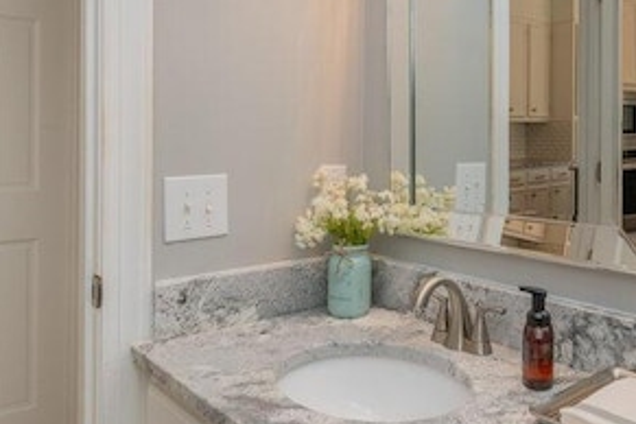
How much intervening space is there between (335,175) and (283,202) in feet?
0.47

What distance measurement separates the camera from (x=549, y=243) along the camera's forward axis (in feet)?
3.65

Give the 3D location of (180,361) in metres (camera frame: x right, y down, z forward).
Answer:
(-0.23, 0.26, 1.25)

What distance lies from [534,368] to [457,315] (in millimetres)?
230

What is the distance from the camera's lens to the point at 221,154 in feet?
4.55

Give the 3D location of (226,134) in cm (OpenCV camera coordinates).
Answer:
(-18, -17, 139)

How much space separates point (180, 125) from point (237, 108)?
12 centimetres

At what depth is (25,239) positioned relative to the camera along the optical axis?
2524 mm

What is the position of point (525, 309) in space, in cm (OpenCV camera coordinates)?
(39, 18, 115)

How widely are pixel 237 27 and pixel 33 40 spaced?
1.35m

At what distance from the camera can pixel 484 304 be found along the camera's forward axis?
122 centimetres

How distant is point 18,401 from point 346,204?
1685 millimetres

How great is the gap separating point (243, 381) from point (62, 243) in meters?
1.66

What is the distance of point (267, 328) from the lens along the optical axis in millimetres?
1407

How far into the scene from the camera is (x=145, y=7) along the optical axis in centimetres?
126

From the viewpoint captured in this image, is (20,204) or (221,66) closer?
(221,66)

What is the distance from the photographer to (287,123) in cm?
146

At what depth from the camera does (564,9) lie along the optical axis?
40.5 inches

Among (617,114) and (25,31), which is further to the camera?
(25,31)

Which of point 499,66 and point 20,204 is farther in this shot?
point 20,204

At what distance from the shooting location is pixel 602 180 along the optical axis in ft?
3.29

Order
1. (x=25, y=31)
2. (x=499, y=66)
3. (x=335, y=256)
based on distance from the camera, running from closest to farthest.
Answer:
(x=499, y=66) → (x=335, y=256) → (x=25, y=31)

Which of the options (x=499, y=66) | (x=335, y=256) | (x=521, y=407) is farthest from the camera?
(x=335, y=256)
